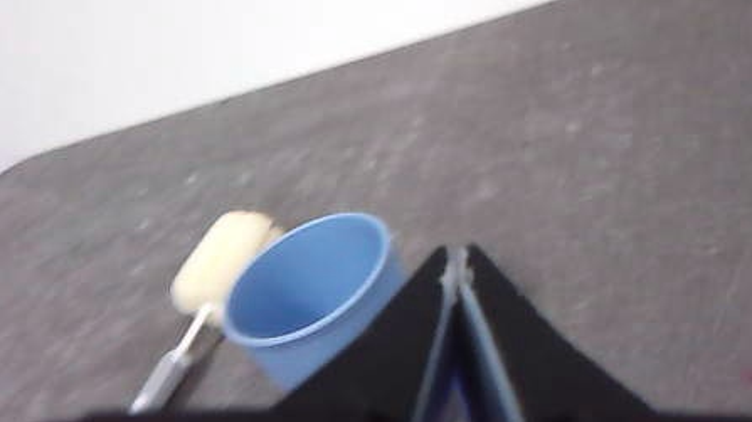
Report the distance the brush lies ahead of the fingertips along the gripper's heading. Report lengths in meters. 0.334 m
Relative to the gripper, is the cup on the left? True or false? true
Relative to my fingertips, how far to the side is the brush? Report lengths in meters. left: 0.169 m
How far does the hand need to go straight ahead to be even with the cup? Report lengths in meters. 0.206 m
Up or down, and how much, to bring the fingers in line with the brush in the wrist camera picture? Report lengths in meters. down: 0.222 m
